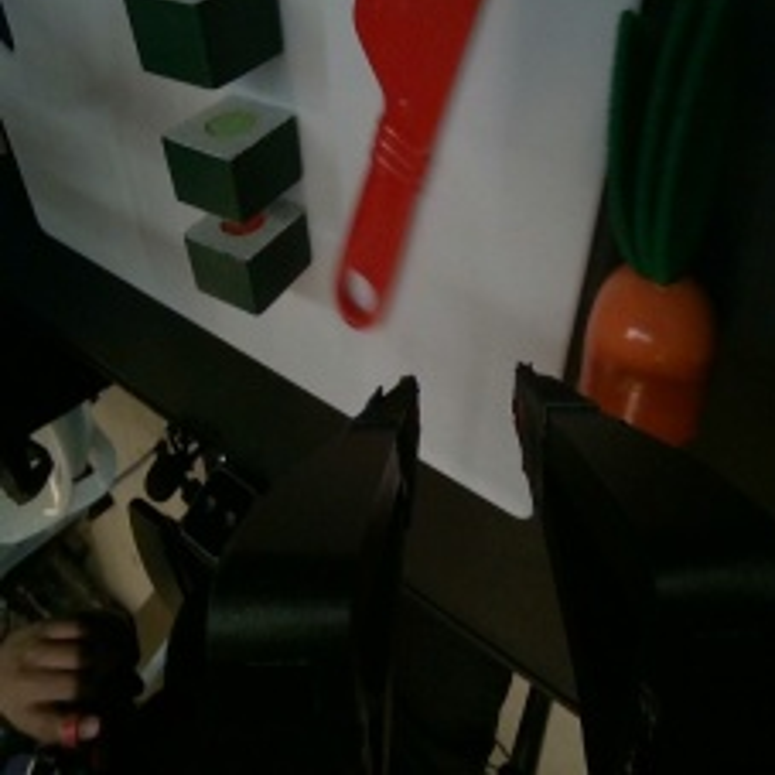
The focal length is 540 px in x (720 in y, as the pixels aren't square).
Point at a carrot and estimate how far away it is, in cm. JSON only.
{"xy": [643, 346], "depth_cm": 15.1}
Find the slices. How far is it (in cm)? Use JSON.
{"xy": [233, 148], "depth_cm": 18.3}
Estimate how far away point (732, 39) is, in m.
0.120
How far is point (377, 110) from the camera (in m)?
0.189
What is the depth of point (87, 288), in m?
0.371
